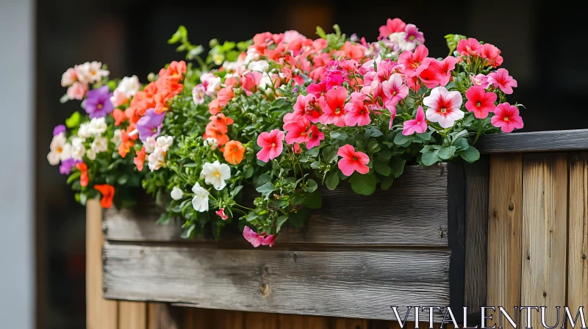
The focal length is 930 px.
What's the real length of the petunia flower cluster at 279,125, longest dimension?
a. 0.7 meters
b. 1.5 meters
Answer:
a. 0.7 meters
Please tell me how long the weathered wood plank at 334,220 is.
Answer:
0.5 meters
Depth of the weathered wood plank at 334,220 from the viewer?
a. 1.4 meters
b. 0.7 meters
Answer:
a. 1.4 meters
